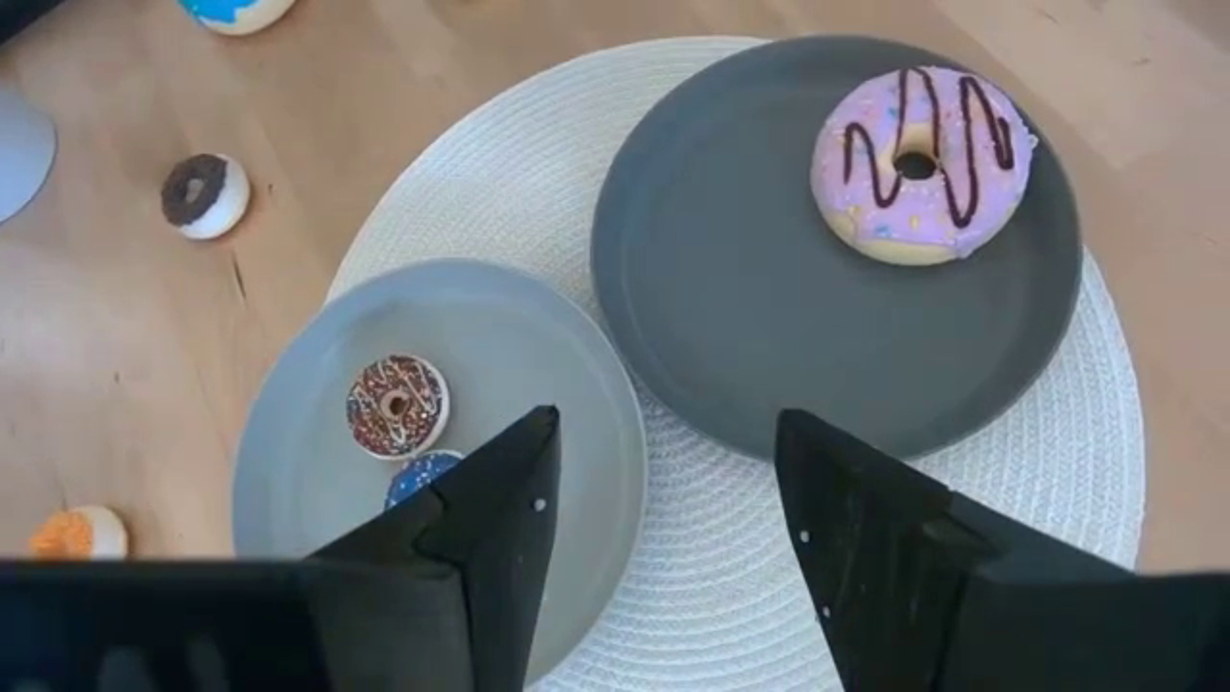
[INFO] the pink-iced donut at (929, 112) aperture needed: 8.2 cm
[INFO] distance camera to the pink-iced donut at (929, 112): 25.8 cm
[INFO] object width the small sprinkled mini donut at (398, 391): 4.8 cm
